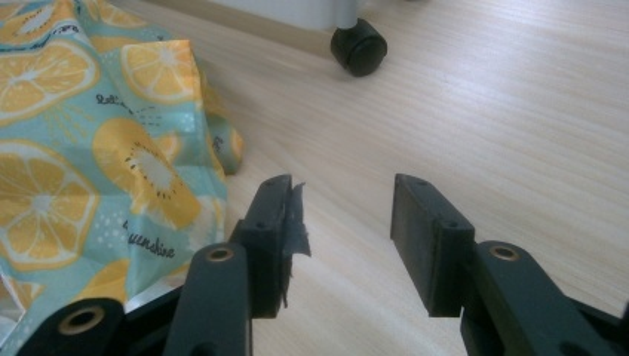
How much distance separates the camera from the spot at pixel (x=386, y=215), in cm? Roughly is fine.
19

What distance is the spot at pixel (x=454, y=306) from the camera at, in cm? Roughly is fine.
8

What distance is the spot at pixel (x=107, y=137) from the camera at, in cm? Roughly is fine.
11

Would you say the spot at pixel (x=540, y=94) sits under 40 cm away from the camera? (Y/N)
Y

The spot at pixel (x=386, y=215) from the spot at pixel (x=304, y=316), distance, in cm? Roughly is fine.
7

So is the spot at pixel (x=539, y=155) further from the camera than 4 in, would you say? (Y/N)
Y

